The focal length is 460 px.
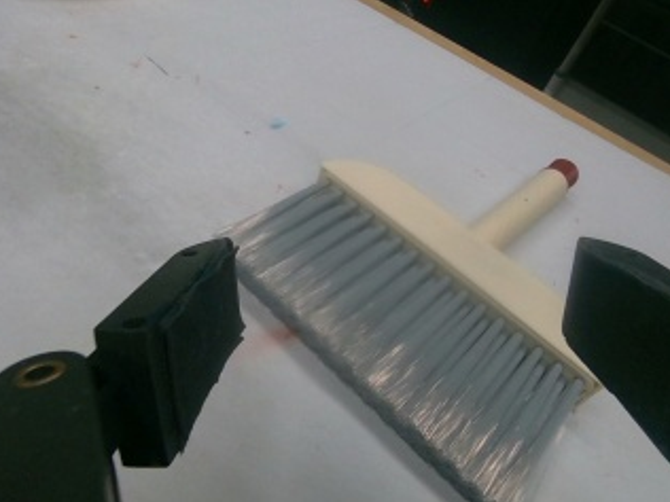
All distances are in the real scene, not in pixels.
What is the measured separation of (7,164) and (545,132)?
1.241ft

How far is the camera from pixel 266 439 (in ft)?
0.507

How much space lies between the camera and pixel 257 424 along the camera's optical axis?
0.517 ft

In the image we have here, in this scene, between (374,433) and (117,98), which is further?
(117,98)

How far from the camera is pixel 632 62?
1.366m

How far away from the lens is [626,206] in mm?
334

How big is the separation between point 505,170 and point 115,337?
0.307 metres

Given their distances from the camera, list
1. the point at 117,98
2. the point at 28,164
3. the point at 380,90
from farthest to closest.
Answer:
the point at 380,90
the point at 117,98
the point at 28,164

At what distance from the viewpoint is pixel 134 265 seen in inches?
7.46

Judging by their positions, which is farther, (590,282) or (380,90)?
(380,90)

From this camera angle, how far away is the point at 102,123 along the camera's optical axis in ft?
0.801

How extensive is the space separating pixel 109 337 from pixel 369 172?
0.183 meters

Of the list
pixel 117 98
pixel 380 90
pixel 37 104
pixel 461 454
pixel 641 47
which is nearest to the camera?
pixel 461 454

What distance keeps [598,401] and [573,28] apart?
1.631 meters

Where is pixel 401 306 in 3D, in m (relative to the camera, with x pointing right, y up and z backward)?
(0.028, -0.023, -0.191)

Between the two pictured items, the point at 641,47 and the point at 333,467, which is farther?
the point at 641,47

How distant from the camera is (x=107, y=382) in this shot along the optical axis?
6.8 cm

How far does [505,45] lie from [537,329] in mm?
1785

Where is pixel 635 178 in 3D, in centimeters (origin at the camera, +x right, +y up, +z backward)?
(25.3, 6.1, -37.1)

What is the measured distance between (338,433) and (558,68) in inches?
65.33

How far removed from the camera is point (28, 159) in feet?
0.703

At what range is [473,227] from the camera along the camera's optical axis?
0.238m

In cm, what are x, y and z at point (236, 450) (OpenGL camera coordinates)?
(-3.1, -6.4, -15.0)
